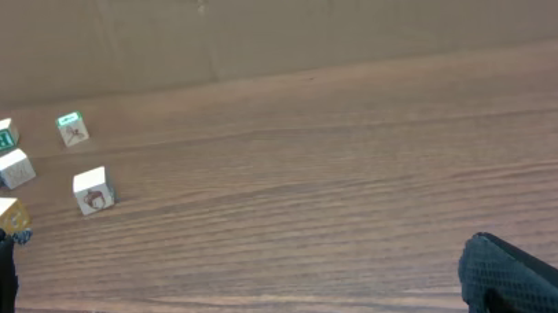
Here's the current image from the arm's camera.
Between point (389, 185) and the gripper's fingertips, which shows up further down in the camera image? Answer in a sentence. The gripper's fingertips are further down in the camera image.
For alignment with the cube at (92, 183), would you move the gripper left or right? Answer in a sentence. For alignment with the cube at (92, 183), the direction of travel is left.
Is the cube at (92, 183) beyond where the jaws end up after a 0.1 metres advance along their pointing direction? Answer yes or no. Yes
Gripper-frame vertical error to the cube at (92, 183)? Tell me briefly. Move 0.182 metres down.
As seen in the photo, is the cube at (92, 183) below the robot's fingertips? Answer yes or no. No.
